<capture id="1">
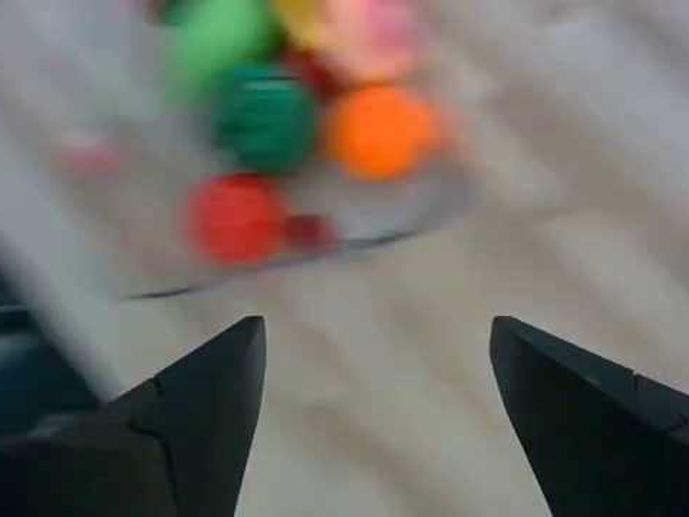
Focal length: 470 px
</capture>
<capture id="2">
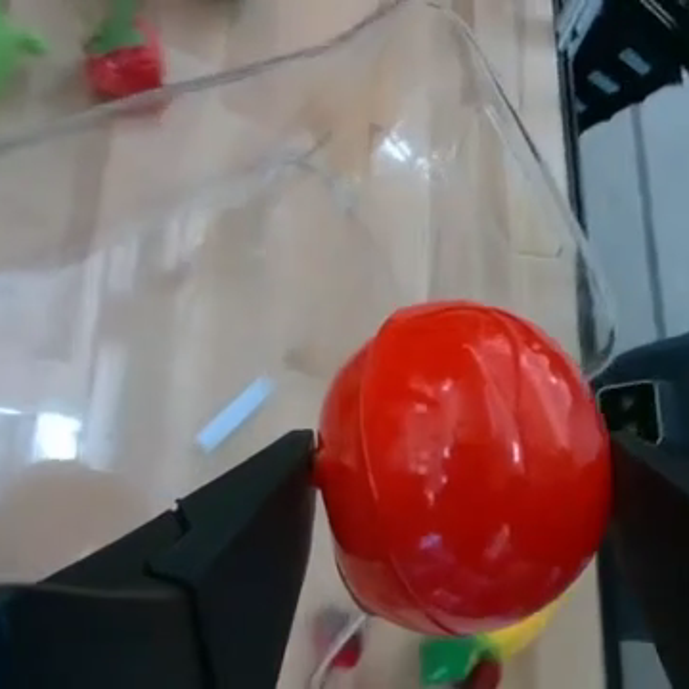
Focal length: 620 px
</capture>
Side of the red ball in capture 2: right.
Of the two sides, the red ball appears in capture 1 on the left.
